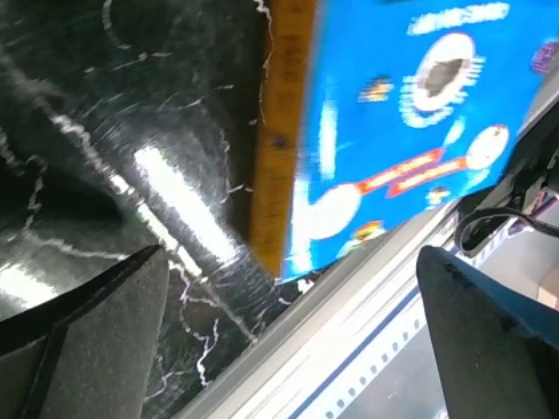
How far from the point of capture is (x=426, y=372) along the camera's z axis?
1.613ft

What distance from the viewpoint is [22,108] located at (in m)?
0.11

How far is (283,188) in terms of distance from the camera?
0.534 feet

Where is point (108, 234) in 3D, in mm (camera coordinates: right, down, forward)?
(-48, 7, 150)

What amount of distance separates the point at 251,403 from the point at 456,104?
7.30 inches

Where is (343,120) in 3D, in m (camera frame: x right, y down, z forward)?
(0.019, -0.027, 0.155)

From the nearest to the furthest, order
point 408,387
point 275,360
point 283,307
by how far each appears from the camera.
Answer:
point 283,307 → point 275,360 → point 408,387

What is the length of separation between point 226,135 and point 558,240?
0.52m

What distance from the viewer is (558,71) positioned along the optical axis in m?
0.30

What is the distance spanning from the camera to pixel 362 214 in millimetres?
190

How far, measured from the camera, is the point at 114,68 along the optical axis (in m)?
0.12

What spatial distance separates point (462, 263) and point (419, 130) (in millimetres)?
69

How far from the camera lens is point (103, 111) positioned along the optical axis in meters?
0.13

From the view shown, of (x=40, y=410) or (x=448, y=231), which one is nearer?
(x=40, y=410)

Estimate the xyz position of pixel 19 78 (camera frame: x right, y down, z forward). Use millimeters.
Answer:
(-55, -28, 110)

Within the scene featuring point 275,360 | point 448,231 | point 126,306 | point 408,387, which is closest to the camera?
point 126,306

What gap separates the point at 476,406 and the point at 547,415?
0.104 feet

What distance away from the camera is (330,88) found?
0.14 m

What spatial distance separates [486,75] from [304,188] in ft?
0.28

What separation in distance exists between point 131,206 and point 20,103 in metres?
0.04

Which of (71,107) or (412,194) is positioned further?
(412,194)

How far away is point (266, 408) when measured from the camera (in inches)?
11.52

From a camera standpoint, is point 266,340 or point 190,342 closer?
point 190,342
